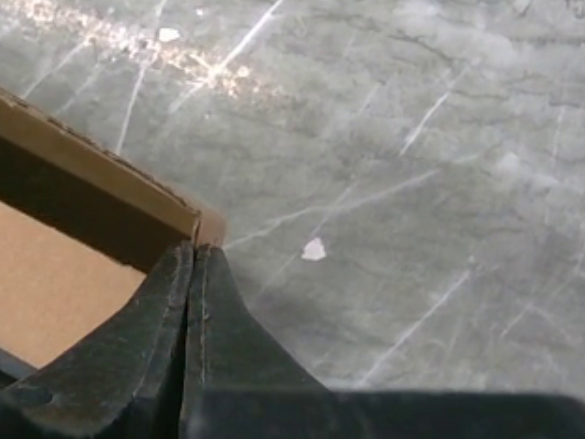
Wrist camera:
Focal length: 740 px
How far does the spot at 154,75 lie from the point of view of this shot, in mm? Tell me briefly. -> The estimated depth of the spot at 154,75 from the camera is 299 millimeters.
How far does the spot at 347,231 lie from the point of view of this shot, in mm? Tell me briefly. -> The estimated depth of the spot at 347,231 from the camera is 291 millimeters.
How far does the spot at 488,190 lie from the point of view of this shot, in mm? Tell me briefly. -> The estimated depth of the spot at 488,190 from the camera is 287 millimeters.
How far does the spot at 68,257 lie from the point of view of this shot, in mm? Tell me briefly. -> The estimated depth of the spot at 68,257 from the camera is 162 millimeters.
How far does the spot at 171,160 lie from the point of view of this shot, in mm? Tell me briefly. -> The estimated depth of the spot at 171,160 from the camera is 297 millimeters.
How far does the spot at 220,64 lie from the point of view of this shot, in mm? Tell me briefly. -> The estimated depth of the spot at 220,64 from the camera is 297 millimeters.
